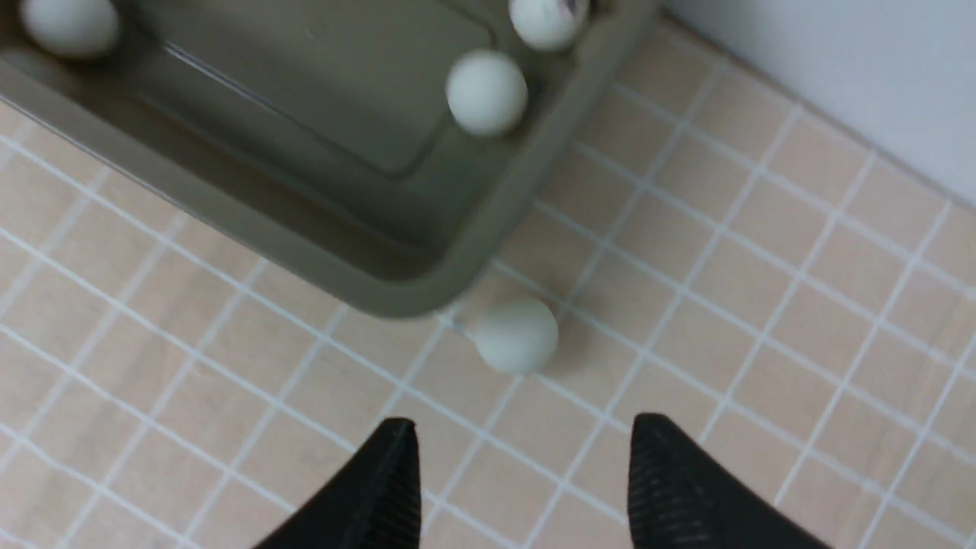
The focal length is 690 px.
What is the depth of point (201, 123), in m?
0.361
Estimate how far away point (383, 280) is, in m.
0.260
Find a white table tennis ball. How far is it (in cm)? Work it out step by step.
Pixel: (486, 81)
Endpoints: (486, 50), (486, 136)
Size in pixels = 136 − 50 = 86 px
Actual size ≈ 4.1 cm
Distance = focal length × actual size ÷ size in pixels = 690 × 4.1 ÷ 86 = 32.9 cm
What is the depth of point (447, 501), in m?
0.338
